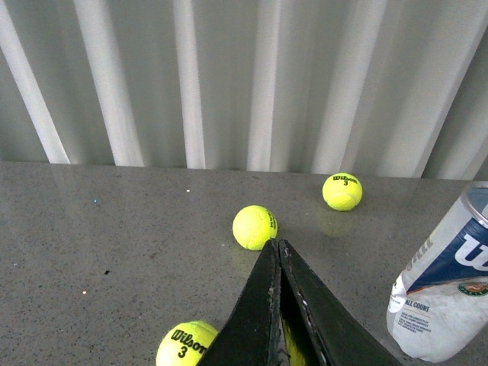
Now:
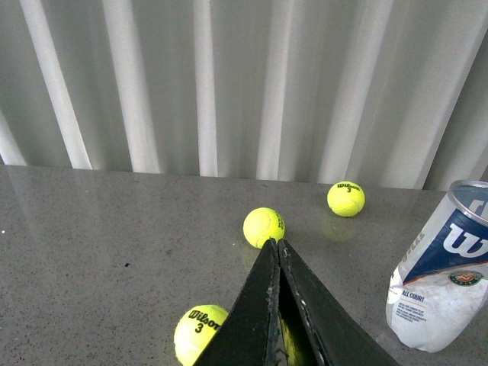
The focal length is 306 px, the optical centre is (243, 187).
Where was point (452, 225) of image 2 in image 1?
[466, 236]
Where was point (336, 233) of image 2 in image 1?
[332, 229]
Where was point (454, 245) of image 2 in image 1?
[467, 258]
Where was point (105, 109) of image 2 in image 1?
[80, 98]
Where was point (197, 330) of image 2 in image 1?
[180, 355]
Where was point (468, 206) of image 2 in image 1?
[482, 210]
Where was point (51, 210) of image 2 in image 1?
[24, 212]
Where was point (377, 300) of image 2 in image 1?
[377, 304]
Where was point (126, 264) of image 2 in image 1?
[106, 272]
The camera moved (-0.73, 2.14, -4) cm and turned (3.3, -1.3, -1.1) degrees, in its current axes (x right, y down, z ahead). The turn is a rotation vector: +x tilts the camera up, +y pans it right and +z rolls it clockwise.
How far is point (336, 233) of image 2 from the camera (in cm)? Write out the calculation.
Same point in image 1: (332, 229)
Lens distortion: small
Without the rotation = (332, 229) rotated by (-3.3, 1.3, 1.1) degrees = (339, 249)
Disparity in y = 249 - 233 = 16 px
Pixels from centre = 249 - 187 = 62 px
Depth = (focal length · move down - pixels from centre · move ahead) / disparity = (306 · 2.14 - 62 · (-4)) / 16 = (654.84 - (-248)) / 16 = 902.84 / 16 = 56.4 cm
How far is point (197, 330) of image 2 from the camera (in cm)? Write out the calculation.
Same point in image 1: (180, 355)
Lens distortion: small
Without the rotation = (180, 355) rotated by (-3.3, 1.3, 1.1) degrees = (182, 377)
Disparity in y = 377 - 330 = 47 px
Pixels from centre = 377 - 187 = 190 px
Depth = (focal length · move down - pixels from centre · move ahead) / disparity = (306 · 2.14 - 190 · (-4)) / 47 = (654.84 - (-760)) / 47 = 1414.84 / 47 = 30.1 cm
